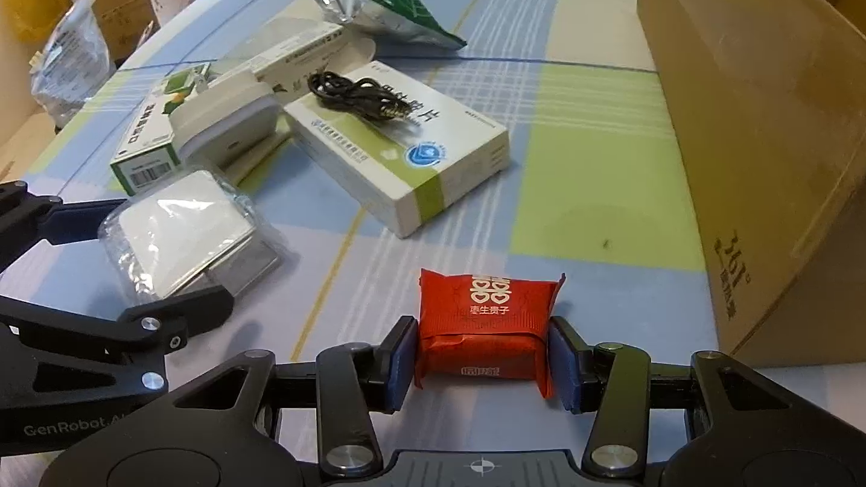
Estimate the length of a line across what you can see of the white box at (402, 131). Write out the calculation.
True size ≈ 7.6 cm
Edges: (334, 179), (451, 98)
Size in pixels = √((451 - 334)² + (179 - 98)²) = 142 px
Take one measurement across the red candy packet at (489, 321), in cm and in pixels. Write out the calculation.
True size ≈ 3.1 cm
Edges: (487, 375), (492, 277)
Size in pixels = √((492 - 487)² + (375 - 277)²) = 98 px
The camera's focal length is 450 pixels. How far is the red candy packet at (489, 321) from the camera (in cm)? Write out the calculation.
Distance from the camera = focal length × true size / size in pixels = 450 × 3.1 / 98 = 14.2 cm
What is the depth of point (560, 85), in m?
0.29
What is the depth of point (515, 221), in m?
0.21
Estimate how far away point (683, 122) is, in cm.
23.2
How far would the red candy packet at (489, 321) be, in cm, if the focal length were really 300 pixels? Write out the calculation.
Distance from the camera = focal length × true size / size in pixels = 300 × 3.1 / 98 = 9.5 cm
